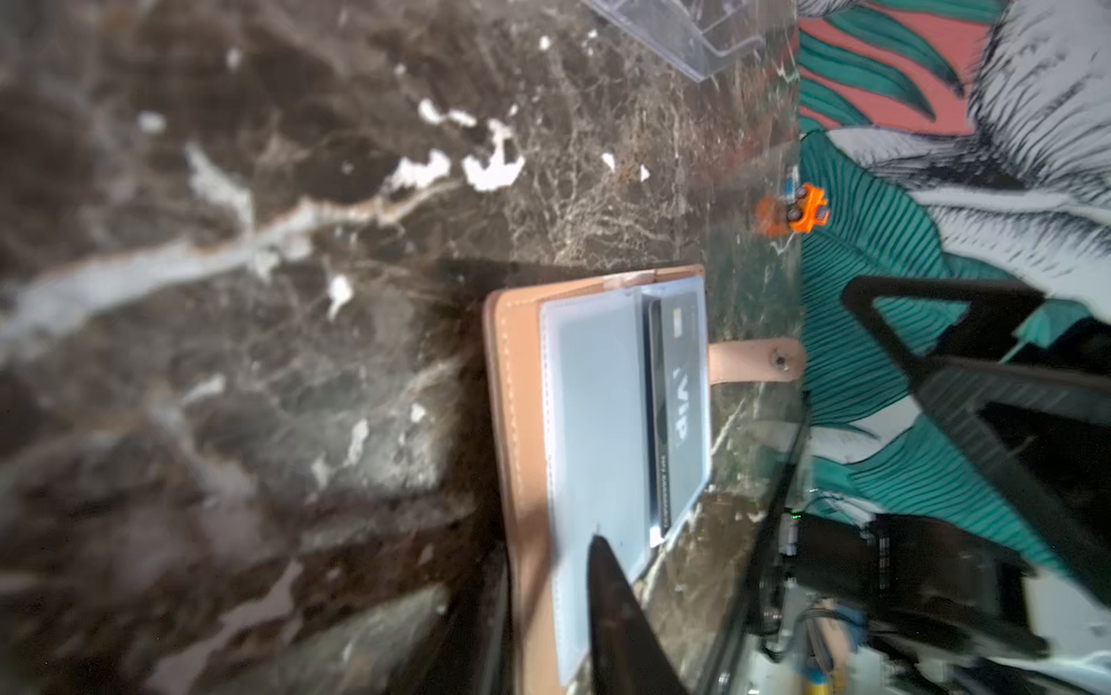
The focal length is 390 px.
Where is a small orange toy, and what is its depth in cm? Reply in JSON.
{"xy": [808, 213], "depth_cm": 41.9}
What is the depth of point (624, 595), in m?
0.074
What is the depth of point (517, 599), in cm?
8.8
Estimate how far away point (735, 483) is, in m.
0.276
